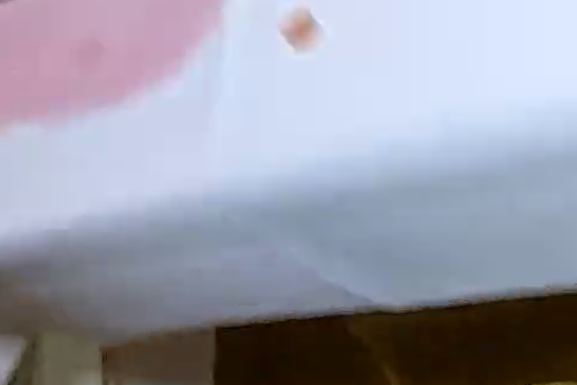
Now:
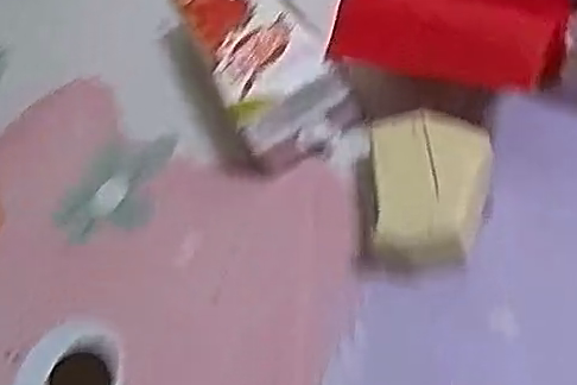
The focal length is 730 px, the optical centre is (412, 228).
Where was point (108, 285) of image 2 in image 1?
out of view
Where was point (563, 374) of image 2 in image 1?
out of view
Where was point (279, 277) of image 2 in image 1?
out of view
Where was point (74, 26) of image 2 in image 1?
out of view
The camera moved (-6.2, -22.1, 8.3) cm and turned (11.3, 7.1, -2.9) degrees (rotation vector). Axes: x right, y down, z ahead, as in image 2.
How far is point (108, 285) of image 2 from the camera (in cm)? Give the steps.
In image 1: out of view, so can't triangulate
Estimated depth: about 31.7 cm
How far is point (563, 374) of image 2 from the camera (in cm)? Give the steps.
In image 1: out of view, so can't triangulate
Estimated depth: about 24.0 cm
